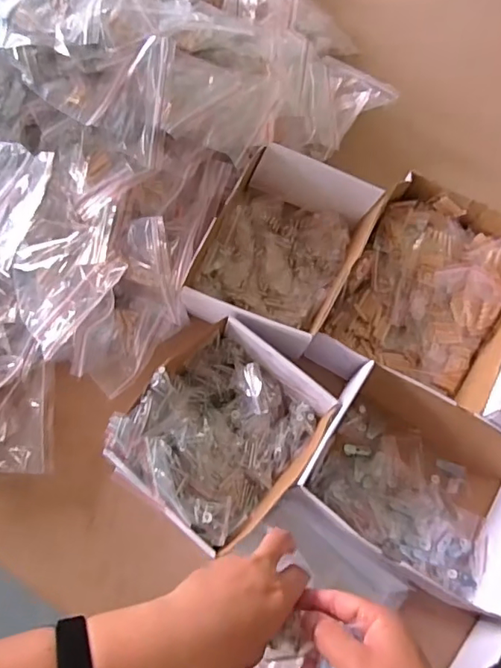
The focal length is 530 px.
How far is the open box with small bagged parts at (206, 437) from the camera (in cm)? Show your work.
Opposite edges: (285, 359), (155, 502)
True span ≈ 22.4 cm
Span in the image = √((285 − 155)² + (502 − 359)²) = 193 px
Depth = focal length × true span / span in the image = 530 × 22.4 / 193 = 61.5 cm
